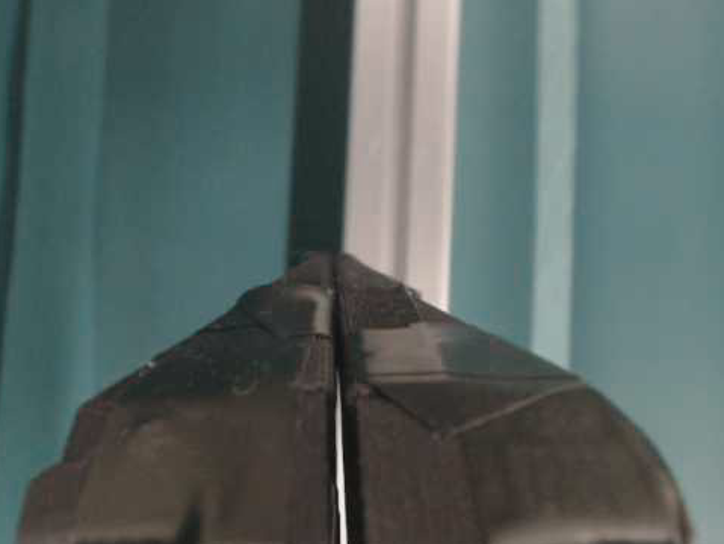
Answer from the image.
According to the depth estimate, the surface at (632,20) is 31.6 centimeters from the camera.
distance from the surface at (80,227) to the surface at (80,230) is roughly 0.1 centimeters
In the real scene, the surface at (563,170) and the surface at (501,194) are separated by 2.2 centimeters, point to point.
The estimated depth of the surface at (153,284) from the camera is 31.8 centimeters.
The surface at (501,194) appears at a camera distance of 31.9 centimeters.
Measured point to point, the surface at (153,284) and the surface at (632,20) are 18.1 centimeters apart.
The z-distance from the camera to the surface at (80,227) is 31.9 centimeters.
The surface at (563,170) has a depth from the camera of 31.9 centimeters.
